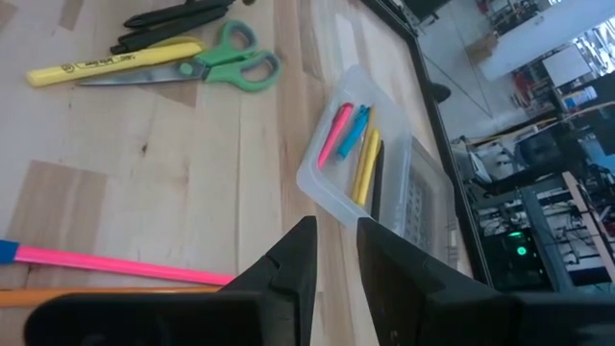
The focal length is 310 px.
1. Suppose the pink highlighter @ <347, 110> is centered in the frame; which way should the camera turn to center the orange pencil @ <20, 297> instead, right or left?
left
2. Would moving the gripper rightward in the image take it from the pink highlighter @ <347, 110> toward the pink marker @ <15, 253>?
no
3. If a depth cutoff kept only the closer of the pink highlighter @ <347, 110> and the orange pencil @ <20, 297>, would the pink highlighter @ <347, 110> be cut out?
yes
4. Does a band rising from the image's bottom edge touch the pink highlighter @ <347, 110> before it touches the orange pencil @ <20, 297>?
no
